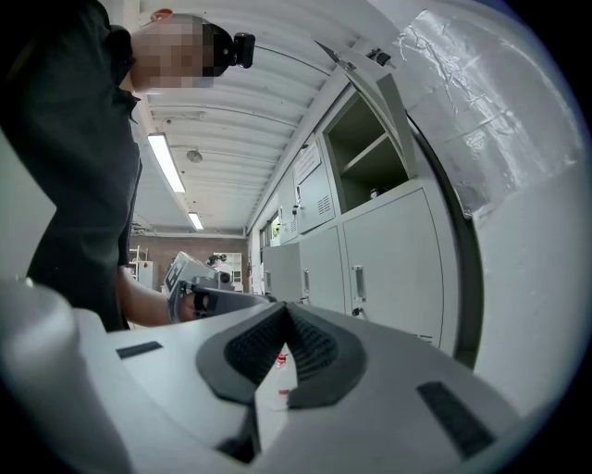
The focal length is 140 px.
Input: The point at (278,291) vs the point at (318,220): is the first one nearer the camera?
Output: No
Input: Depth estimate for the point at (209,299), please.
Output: About 5.4in
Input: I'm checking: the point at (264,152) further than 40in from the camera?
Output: Yes
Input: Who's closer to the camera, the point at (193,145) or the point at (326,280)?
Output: The point at (326,280)
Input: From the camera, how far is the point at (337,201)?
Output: About 19.2in
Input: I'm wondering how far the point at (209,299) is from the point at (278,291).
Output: About 26.1in
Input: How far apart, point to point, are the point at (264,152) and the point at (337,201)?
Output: About 74.7in
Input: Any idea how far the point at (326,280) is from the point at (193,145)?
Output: About 89.4in
